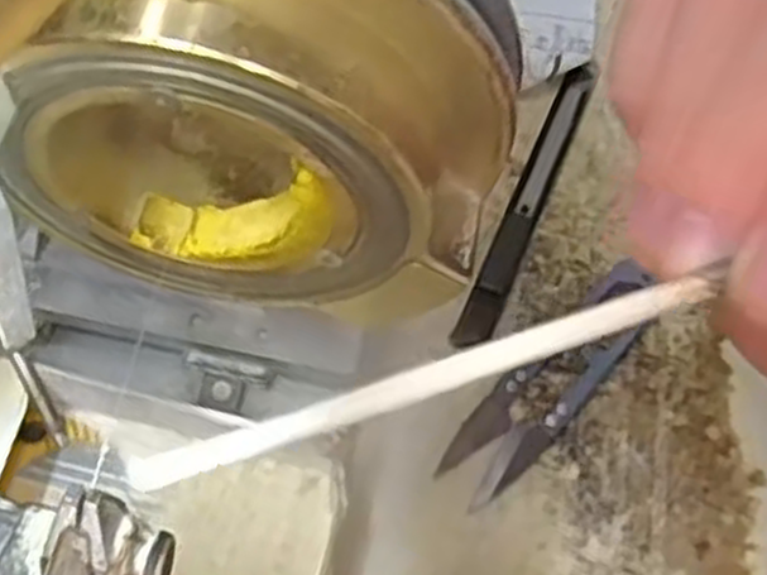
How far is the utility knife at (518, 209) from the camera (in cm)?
35.6
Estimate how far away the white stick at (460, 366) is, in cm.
16.5
